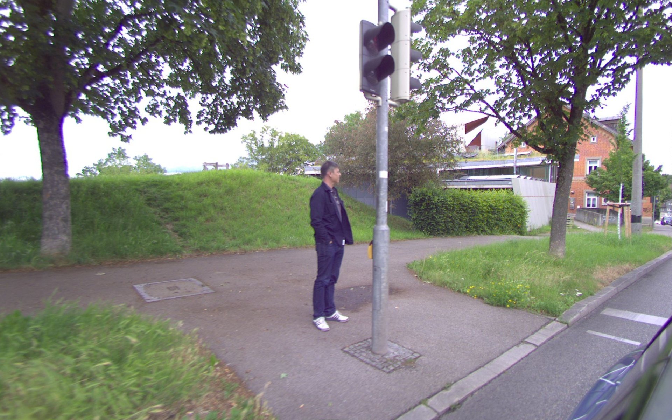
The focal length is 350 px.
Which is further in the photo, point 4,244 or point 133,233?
point 133,233

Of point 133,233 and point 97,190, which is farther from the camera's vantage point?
point 97,190

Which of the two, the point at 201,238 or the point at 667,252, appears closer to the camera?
the point at 201,238

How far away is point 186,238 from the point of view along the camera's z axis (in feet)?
27.9

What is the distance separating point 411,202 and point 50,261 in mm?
11598

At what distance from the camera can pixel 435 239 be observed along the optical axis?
1222 centimetres

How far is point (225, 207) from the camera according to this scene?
1075 centimetres

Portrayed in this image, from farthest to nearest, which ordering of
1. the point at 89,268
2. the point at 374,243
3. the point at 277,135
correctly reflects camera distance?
1. the point at 277,135
2. the point at 374,243
3. the point at 89,268

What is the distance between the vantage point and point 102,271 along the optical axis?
5.86m

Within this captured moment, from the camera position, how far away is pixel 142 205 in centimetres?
952

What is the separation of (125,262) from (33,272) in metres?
1.33

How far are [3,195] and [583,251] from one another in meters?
14.6

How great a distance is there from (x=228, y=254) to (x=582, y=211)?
3323 centimetres

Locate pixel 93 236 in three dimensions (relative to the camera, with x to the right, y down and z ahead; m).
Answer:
(-5.20, 0.65, 7.58)

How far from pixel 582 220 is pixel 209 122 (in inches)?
1229

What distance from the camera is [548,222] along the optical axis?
23172 millimetres

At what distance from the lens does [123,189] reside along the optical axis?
9.88 meters

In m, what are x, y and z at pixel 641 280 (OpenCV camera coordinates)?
(6.34, 1.47, 7.10)

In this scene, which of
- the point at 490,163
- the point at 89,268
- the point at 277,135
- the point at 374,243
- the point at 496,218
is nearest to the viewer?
the point at 89,268

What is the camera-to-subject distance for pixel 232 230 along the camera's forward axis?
945cm

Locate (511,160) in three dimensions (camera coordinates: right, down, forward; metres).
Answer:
(15.92, -3.91, 30.70)

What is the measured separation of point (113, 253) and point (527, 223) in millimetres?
20236

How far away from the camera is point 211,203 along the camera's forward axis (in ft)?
34.8
